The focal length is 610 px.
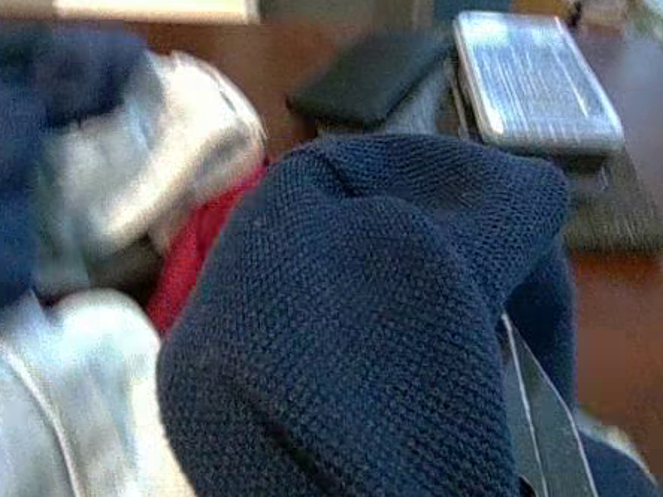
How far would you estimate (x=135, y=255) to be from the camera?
26.7 centimetres

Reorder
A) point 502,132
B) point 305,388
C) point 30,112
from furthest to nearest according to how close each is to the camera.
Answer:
point 502,132
point 30,112
point 305,388

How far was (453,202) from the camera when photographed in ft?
0.319

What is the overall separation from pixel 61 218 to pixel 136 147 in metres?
0.041

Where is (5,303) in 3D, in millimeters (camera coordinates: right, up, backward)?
(-97, -16, -193)

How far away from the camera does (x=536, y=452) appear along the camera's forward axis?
7.1 cm

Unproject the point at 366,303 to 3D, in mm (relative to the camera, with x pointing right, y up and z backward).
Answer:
(4, -6, -72)

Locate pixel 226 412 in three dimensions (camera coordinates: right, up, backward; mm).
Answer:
(-11, -17, -67)

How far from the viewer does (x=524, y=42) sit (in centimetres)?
48.8

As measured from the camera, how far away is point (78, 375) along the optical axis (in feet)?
0.609

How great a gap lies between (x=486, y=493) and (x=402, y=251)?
3.0cm

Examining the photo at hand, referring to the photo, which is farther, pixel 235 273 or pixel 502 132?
pixel 502 132

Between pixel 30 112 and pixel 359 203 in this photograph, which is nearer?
pixel 359 203

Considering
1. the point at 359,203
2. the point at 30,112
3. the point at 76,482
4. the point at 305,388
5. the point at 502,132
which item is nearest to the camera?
the point at 305,388

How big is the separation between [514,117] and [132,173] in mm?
270

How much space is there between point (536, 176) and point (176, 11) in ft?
3.676

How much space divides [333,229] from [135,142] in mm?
203

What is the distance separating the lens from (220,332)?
0.229ft

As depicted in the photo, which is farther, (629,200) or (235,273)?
(629,200)

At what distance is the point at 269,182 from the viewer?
0.307 feet

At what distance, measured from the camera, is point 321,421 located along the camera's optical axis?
0.062 m

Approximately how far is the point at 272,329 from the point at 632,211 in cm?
41.7

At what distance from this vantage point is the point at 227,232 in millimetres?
87
